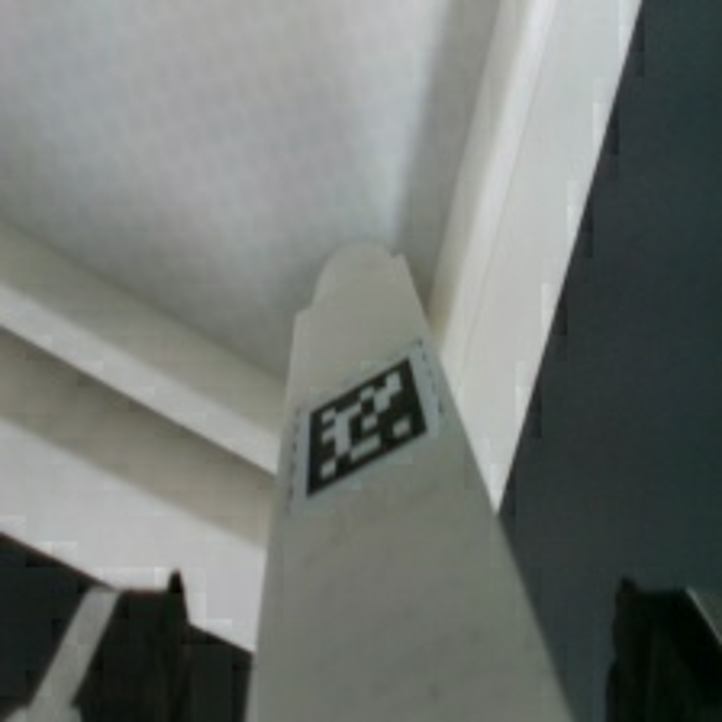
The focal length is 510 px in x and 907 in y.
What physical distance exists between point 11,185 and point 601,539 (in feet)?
0.687

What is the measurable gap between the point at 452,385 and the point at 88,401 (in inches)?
4.35

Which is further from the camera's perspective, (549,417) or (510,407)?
(549,417)

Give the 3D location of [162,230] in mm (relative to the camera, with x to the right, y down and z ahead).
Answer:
(-64, -22, 160)

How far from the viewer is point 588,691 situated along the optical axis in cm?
20.2

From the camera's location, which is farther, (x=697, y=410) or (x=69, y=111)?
(x=697, y=410)

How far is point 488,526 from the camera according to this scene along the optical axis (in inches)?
2.42

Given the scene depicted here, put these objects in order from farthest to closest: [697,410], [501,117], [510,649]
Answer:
[697,410] > [501,117] > [510,649]

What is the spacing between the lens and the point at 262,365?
0.169 metres

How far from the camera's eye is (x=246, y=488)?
159 millimetres

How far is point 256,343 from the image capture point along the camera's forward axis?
0.168 meters

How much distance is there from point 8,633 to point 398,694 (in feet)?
0.625

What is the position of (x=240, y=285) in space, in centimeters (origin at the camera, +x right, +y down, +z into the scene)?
(-4.1, -1.3, 16.4)

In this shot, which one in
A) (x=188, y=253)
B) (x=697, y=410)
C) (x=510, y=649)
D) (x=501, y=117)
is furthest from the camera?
(x=697, y=410)

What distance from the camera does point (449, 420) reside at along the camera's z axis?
7.9 cm

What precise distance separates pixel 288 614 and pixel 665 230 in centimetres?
15.9

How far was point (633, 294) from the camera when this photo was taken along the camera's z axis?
0.174 meters

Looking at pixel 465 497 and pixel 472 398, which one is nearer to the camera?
pixel 465 497

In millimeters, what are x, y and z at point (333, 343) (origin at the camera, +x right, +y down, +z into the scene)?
(-7, -2, 117)

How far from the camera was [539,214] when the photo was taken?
0.454 ft

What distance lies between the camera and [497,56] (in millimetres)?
142

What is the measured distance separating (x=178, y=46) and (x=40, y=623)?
0.414ft

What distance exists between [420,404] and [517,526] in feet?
0.380
